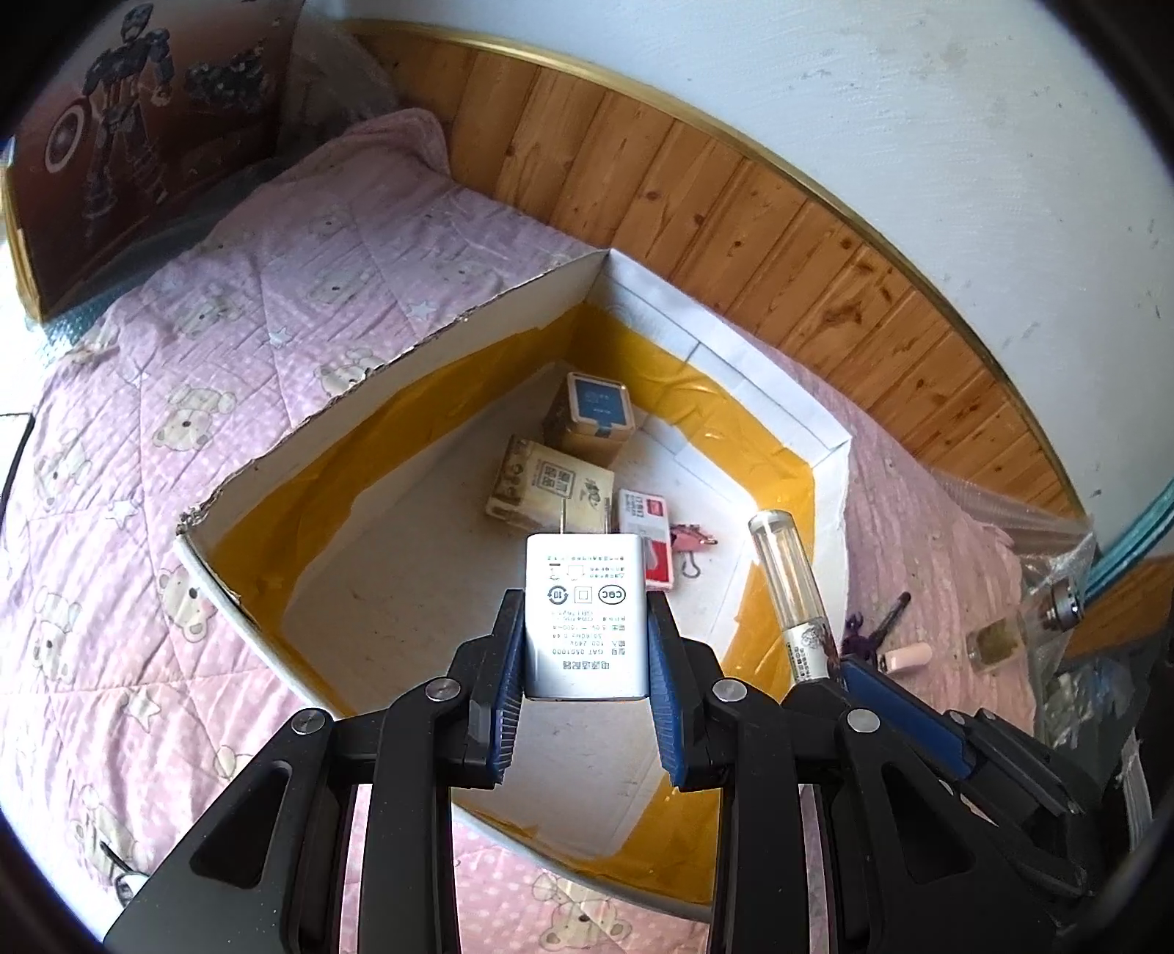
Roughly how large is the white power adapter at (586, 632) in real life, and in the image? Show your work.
True span ≈ 4.1 cm
Endpoints: (586, 533), (586, 700)
Span in pixels = 700 − 533 = 167 px
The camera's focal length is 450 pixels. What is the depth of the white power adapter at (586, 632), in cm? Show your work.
Distance = focal length × true span ÷ span in pixels = 450 × 4.1 ÷ 167 = 11.0 cm
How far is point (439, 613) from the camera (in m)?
0.233
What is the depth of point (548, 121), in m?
0.426
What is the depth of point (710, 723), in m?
0.073
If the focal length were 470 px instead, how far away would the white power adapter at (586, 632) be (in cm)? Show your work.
Distance = focal length × true span ÷ span in pixels = 470 × 4.1 ÷ 167 = 11.5 cm
